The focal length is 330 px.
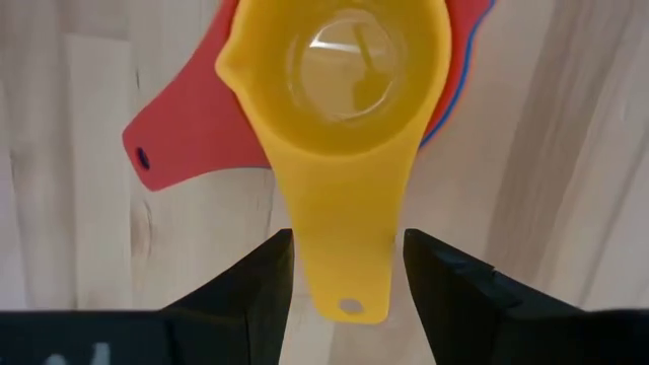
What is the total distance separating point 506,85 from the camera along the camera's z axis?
144 millimetres

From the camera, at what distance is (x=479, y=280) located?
0.071 metres

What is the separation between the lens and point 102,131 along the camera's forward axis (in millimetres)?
195

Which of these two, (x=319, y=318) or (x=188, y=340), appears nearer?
(x=188, y=340)

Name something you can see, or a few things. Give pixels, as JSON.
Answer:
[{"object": "yellow cup", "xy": [340, 71]}]

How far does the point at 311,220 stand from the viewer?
10.7 centimetres

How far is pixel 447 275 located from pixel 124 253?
210mm

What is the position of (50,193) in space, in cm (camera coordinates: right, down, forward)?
(-17.9, 0.6, 21.5)

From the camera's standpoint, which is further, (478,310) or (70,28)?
(70,28)

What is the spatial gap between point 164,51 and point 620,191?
23.1 cm

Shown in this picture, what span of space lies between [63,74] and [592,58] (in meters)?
0.271

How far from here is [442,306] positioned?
8.2cm

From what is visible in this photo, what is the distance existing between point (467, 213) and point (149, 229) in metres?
0.185

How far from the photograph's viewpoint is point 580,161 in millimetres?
144

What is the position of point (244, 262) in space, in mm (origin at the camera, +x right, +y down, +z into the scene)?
(-18, 19, 79)

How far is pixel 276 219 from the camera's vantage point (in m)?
0.183

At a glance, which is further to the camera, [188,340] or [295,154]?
[295,154]

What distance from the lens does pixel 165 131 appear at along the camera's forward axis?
0.122m
